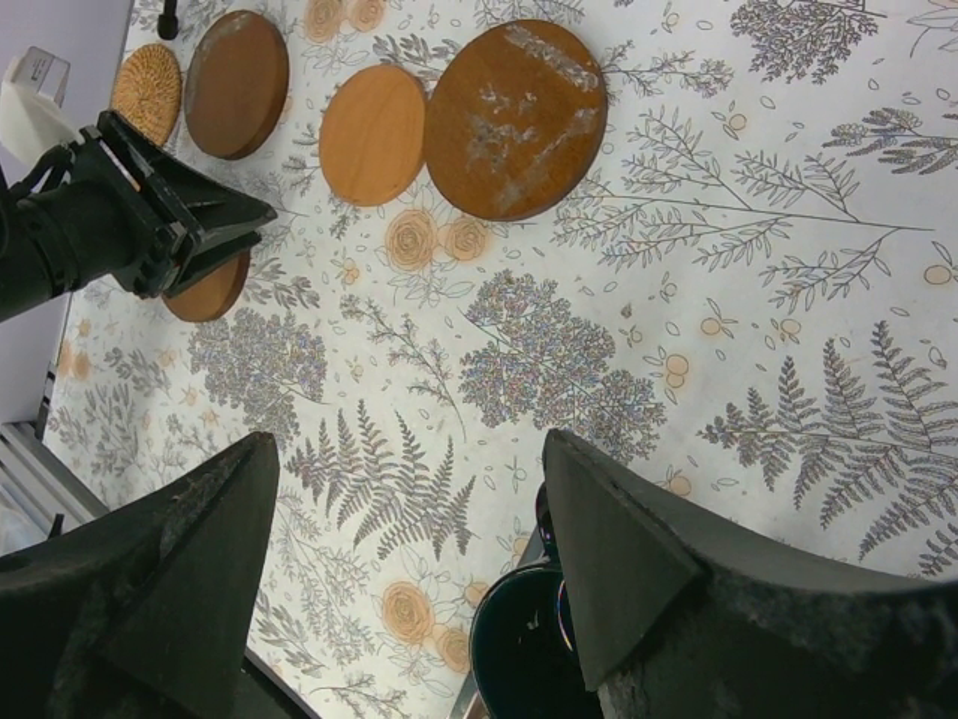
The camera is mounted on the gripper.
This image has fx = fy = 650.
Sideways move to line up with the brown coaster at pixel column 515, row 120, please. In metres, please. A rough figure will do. 0.06 m right.
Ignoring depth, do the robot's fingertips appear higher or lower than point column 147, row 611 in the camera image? Higher.
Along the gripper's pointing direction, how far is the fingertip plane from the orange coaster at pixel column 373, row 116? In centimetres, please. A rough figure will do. Approx. 31 cm.
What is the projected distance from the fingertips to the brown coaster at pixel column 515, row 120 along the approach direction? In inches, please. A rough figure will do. Approx. 10 in.
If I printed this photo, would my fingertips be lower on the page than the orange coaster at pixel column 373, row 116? Yes.
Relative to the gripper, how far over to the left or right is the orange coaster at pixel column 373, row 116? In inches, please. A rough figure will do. 1 in left.
